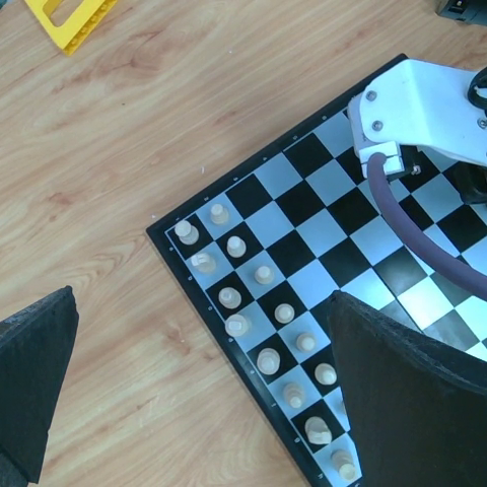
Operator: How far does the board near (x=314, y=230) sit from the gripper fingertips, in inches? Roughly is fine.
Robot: Around 10 in to the board.
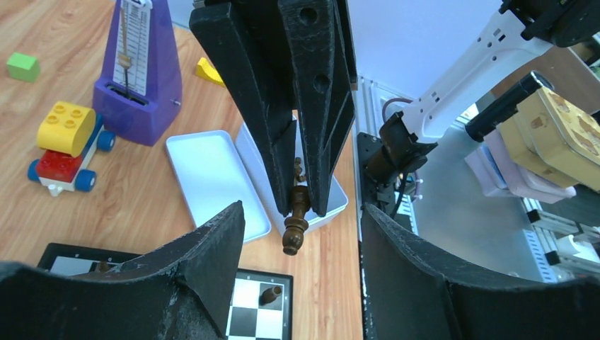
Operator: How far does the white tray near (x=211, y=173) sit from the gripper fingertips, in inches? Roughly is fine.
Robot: Around 14 in to the white tray near (x=211, y=173).
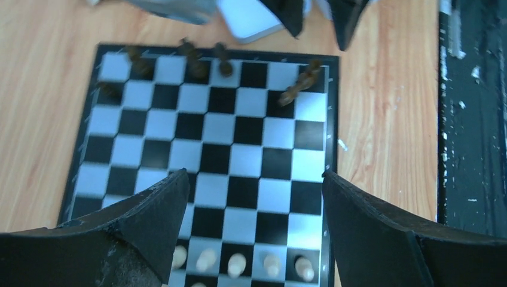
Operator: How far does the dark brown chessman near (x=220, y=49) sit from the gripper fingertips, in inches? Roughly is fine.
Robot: Around 7 in to the dark brown chessman near (x=220, y=49).
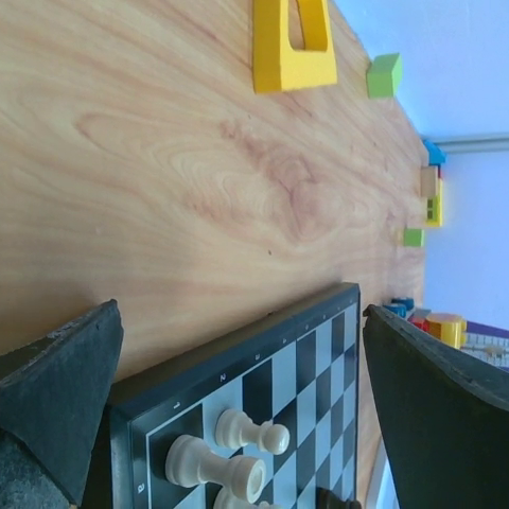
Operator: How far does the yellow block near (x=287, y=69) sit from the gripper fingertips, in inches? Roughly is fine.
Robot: Around 6 in to the yellow block near (x=287, y=69).
